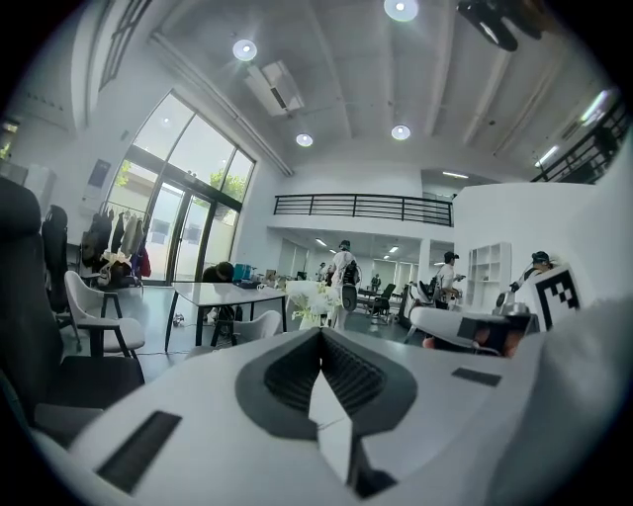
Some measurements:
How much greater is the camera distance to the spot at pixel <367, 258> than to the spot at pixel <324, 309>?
6.84 m.
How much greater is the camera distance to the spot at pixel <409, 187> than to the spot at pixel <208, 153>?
0.96 m.
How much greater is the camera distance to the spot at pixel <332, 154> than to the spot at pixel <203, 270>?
1.46 m.
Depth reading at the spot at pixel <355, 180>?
4.70 m.
